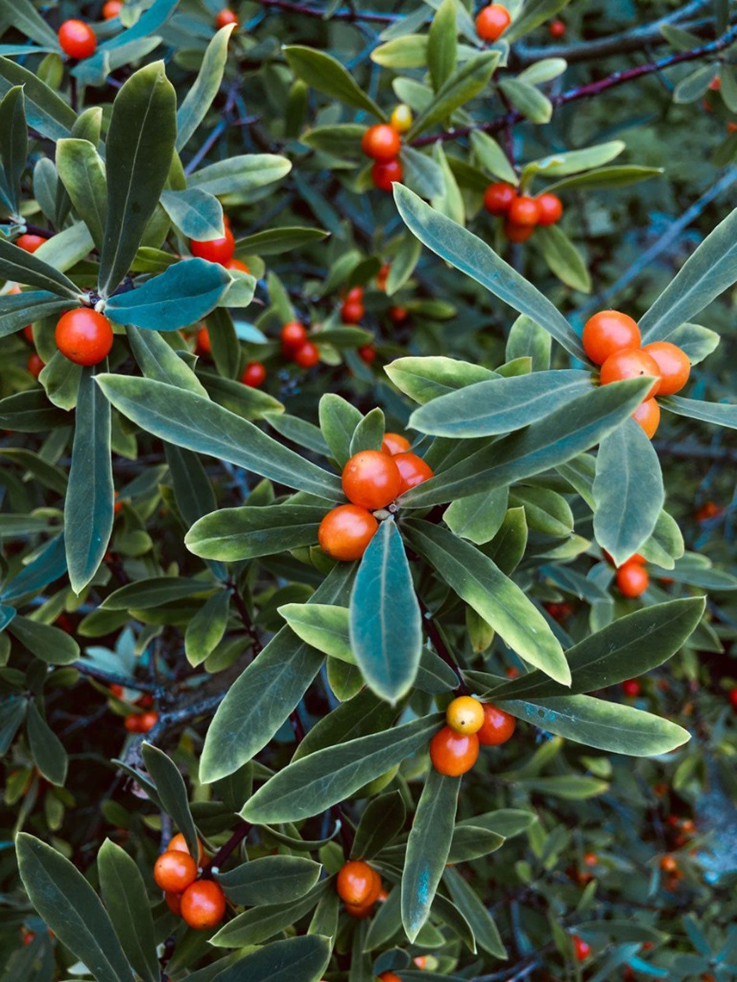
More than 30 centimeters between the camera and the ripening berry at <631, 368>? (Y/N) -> N.
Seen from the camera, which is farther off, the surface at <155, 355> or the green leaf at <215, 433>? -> The surface at <155, 355>.
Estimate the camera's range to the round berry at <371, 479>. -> About 16.4 centimeters.
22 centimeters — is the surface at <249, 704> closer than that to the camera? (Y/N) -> Y.
